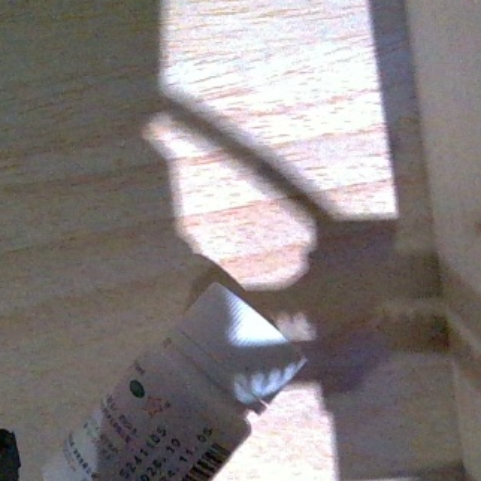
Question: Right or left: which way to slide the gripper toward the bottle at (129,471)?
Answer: left

